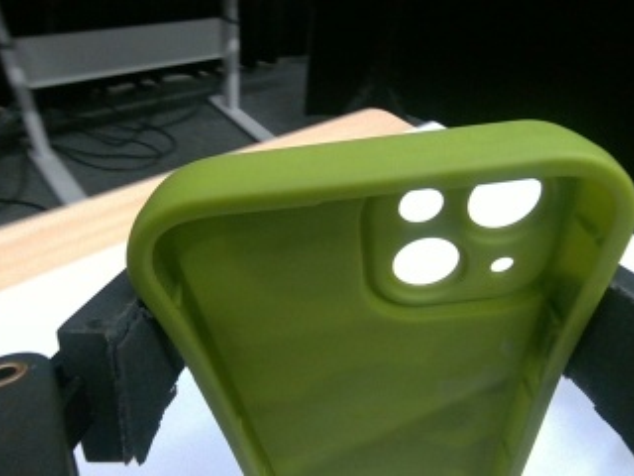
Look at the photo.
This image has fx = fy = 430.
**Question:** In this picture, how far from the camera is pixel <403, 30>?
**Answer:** It's about 1365 millimetres away.

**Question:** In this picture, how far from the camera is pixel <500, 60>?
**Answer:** It's about 1077 millimetres away.

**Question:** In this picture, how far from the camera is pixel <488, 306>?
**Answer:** It's about 83 millimetres away.

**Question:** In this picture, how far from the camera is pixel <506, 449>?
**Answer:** It's about 106 millimetres away.

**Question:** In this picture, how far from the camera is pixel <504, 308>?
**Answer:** It's about 82 millimetres away.

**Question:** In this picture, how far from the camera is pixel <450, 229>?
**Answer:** It's about 74 millimetres away.

